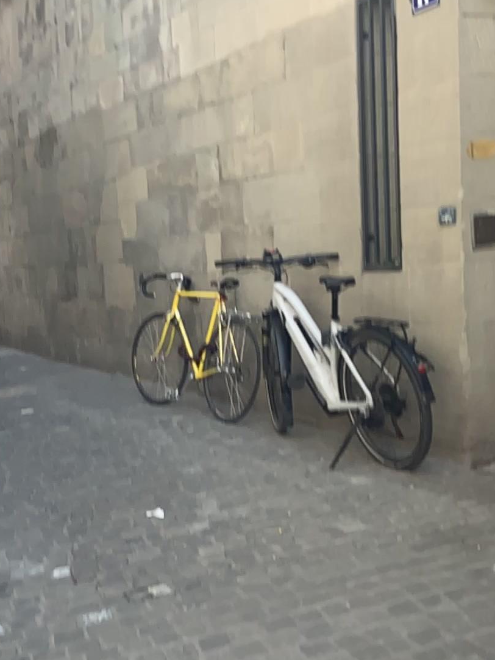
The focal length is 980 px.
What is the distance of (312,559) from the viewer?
3639mm

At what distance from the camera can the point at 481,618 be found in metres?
2.97

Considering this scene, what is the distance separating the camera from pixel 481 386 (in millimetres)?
4728

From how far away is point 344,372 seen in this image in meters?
4.94

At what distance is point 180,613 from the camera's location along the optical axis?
325 centimetres

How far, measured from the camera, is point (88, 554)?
3940 mm

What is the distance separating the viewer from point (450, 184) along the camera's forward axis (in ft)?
15.2
